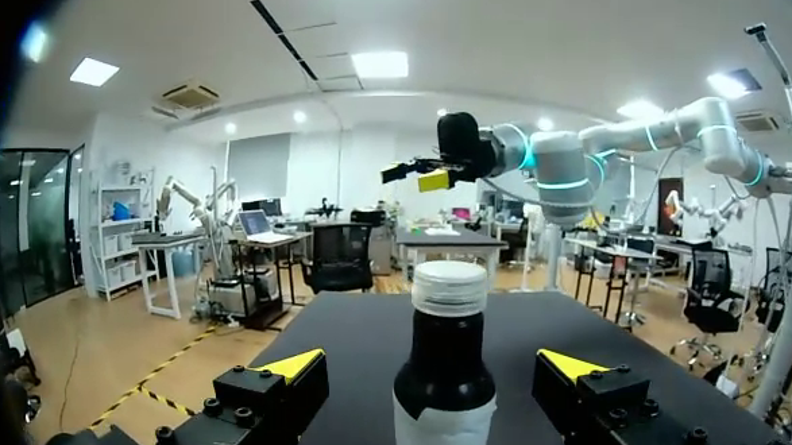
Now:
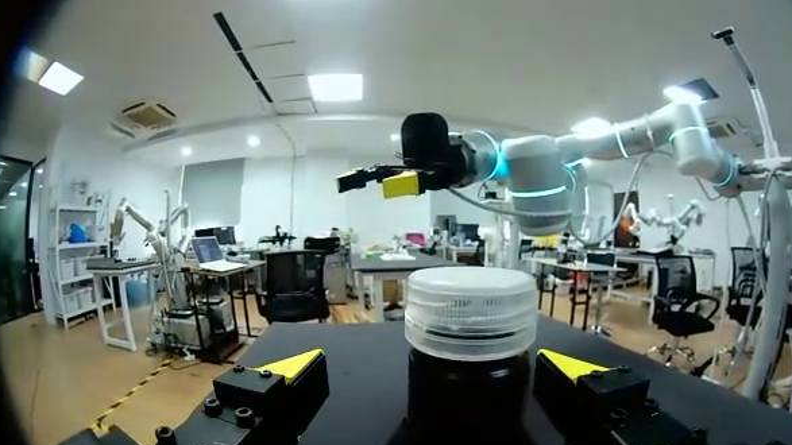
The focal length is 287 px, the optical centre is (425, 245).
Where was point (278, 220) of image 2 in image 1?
[325, 192]
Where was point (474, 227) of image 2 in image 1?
[519, 204]
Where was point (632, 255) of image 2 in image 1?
[671, 244]
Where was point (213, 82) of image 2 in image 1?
[256, 64]
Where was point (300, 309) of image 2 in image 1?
[344, 279]
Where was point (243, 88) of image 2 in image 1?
[286, 67]
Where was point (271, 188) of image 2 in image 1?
[318, 161]
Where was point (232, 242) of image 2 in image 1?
[279, 213]
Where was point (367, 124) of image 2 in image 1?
[414, 100]
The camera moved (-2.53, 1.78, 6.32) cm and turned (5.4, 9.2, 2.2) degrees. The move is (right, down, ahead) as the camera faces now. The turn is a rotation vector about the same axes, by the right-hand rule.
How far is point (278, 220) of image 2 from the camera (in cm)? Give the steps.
In image 1: (325, 192)
Lens distortion: too large to triangulate
Estimated depth ≈ 408.5 cm
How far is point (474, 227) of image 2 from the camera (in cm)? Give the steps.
In image 1: (519, 204)
Lens distortion: small
Corrected for the turn = (519, 204) rotated by (-5.4, -9.2, -2.2) degrees = (468, 230)
Parallax in x = 468 - 474 = -6 px, too small to triangulate
Estimated depth ≈ 469.7 cm
